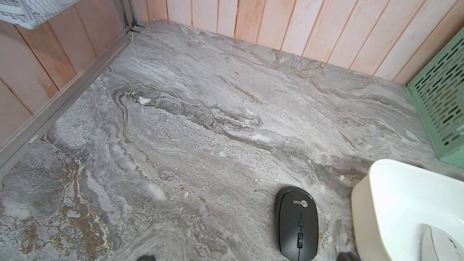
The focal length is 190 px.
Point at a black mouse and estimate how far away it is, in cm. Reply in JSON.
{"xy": [295, 210], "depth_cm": 25.5}
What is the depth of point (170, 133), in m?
0.323
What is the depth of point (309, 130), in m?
0.384
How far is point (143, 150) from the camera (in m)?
0.296
